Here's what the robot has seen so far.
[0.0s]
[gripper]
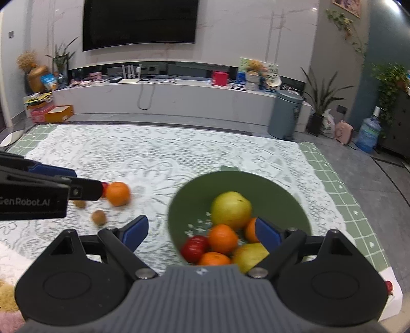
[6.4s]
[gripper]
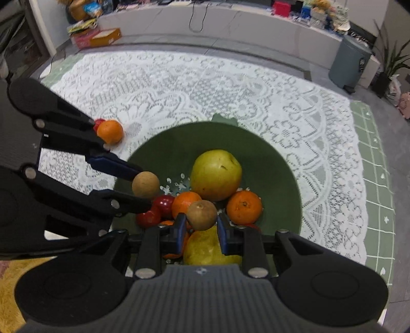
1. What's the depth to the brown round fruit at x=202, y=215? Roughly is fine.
Approx. 14cm.
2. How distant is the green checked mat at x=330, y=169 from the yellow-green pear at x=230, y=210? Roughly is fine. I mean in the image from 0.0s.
Approx. 43cm.
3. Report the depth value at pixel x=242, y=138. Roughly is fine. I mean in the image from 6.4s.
Approx. 23cm.
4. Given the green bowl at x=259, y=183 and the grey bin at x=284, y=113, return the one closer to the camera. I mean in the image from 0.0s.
The green bowl.
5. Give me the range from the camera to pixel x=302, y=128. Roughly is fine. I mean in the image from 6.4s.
Approx. 33cm.
